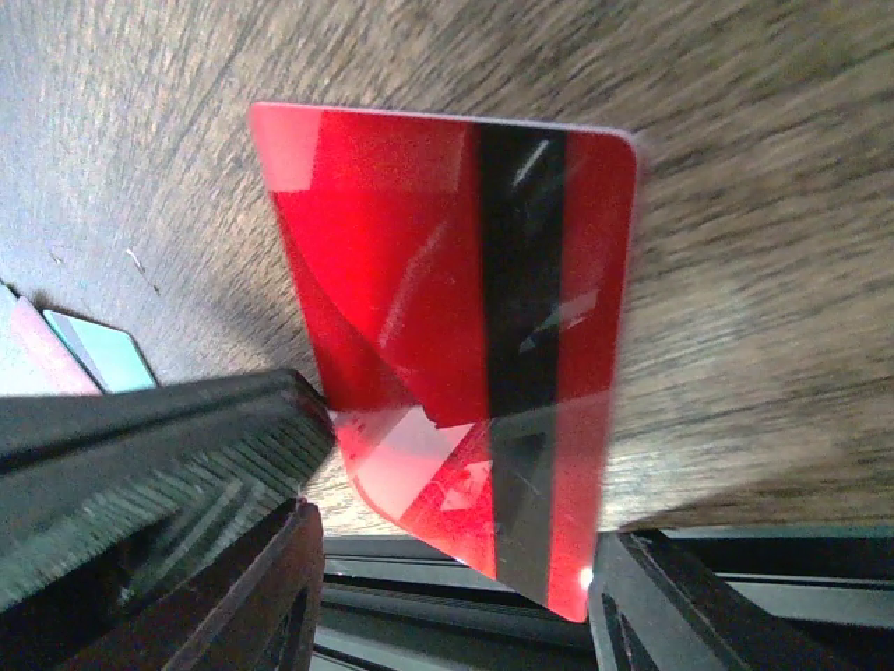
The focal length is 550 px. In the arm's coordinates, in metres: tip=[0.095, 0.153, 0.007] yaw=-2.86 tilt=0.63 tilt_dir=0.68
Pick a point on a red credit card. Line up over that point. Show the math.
Red credit card: at (457, 245)
Where the gripper would land: (466, 514)
Gap right in the picture ≈ -0.002 m
Gap up in the picture ≈ 0.053 m
Picture right, in the arm's axes = (cos(yaw), sin(yaw)) = (cos(-2.86), sin(-2.86)) = (-0.961, -0.278)
Picture up, in the arm's axes = (-sin(yaw), cos(yaw)) = (0.278, -0.961)
Move = gap right * picture right + gap up * picture up = -0.002 * (-0.961, -0.278) + 0.053 * (0.278, -0.961) = (0.017, -0.050) m
New position = tip + move = (0.095, 0.153) + (0.017, -0.050) = (0.112, 0.103) m
Distance to move = sqrt(0.017^2 + (-0.050)^2) = 0.053 m
Lined up to begin with (within 0.02 m)? 0.053 >= 0.02, so no
